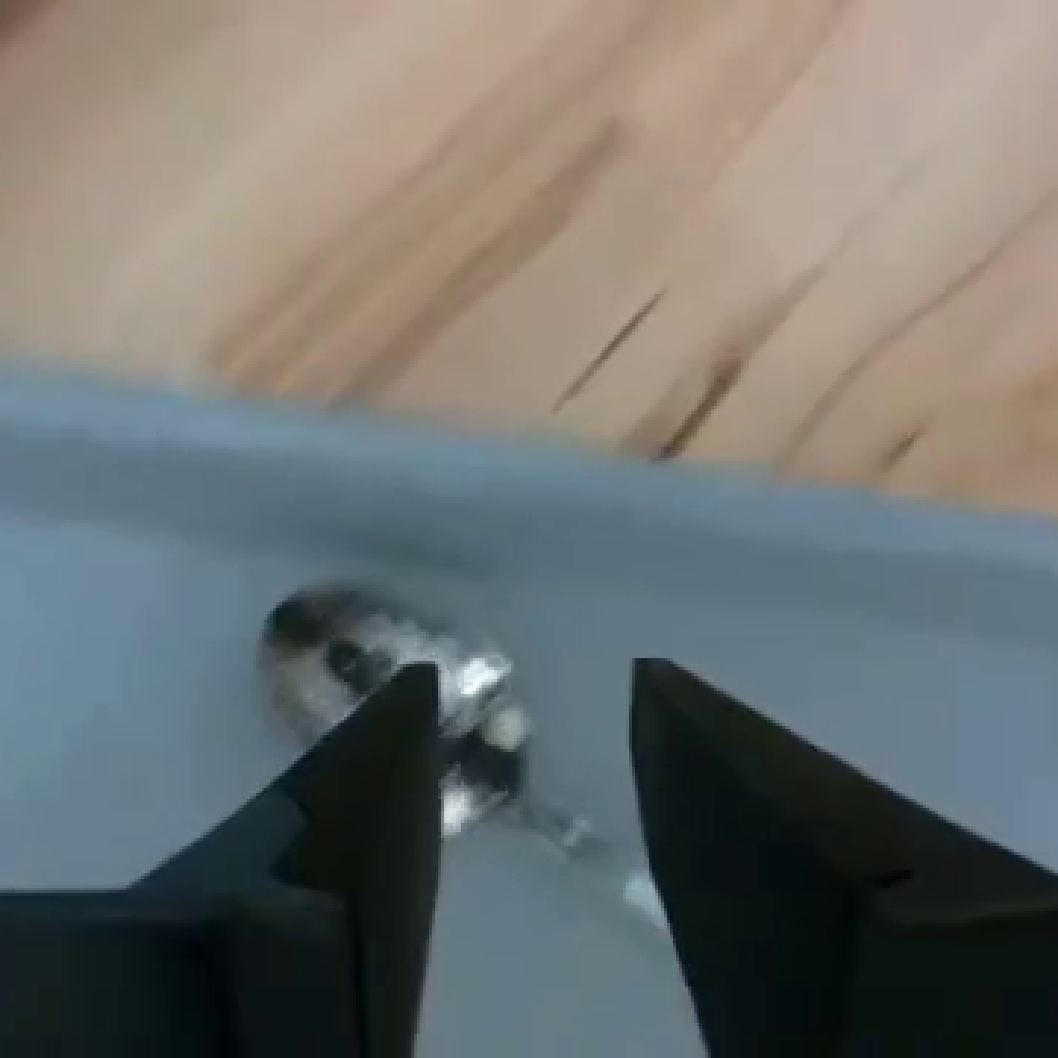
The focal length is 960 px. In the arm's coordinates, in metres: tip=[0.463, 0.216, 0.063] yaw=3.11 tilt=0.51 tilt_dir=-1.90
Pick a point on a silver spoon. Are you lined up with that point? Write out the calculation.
Silver spoon: pixel (342, 636)
Spot straight below the gripper: (461, 695)
Gap right in the picture: about -0.019 m
Gap up in the picture: about 0.009 m
Picture right, in the arm's axes = (cos(yaw), sin(yaw)) = (cos(3.11), sin(3.11)) = (-1.000, 0.032)
Picture up, in the arm's axes = (-sin(yaw), cos(yaw)) = (-0.032, -1.000)
Move = gap right * picture right + gap up * picture up = -0.019 * (-1.000, 0.032) + 0.009 * (-0.032, -1.000) = (0.019, -0.010) m
Target = tip + move = (0.463, 0.216) + (0.019, -0.010) = (0.482, 0.206) m
Length of the move = sqrt(0.019^2 + (-0.010)^2) = 0.021 m
Lined up (within 0.02 m)? 0.021 >= 0.02, so no
